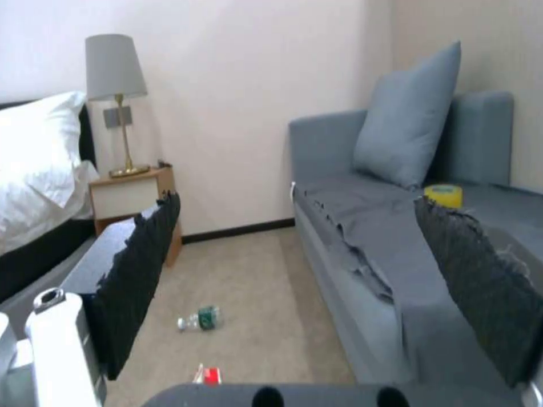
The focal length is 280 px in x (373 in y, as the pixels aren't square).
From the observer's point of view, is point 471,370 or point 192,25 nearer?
point 471,370

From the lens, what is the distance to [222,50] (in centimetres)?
182.8

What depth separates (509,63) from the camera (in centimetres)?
108.0

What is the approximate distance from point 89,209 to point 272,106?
1.235 meters

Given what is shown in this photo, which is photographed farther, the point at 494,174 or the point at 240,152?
the point at 240,152

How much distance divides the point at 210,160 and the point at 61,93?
979 mm

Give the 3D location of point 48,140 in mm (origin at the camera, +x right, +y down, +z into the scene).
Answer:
(-1260, -267, 1554)

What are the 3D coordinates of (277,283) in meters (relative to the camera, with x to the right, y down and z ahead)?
(0.031, 0.297, 1.363)

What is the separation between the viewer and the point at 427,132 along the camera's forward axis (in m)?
1.174

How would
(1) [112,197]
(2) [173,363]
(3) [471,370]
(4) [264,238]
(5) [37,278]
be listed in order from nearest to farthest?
(3) [471,370] → (2) [173,363] → (5) [37,278] → (1) [112,197] → (4) [264,238]

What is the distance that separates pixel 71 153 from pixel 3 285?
742 millimetres

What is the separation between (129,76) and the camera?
5.117ft

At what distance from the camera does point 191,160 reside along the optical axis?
192.4cm

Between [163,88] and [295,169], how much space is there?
38.27 inches

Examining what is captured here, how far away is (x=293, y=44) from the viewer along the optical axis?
1.849m

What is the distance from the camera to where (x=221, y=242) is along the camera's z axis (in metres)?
1.920

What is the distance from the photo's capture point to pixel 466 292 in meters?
0.083

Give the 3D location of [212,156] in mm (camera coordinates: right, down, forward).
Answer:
(-414, -245, 1930)

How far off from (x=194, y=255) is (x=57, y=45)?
1334 mm

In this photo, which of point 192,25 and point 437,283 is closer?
point 437,283

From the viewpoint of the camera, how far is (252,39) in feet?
5.997

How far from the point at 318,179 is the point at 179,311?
0.925 m

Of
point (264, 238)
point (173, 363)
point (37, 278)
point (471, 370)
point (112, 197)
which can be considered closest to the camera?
point (471, 370)
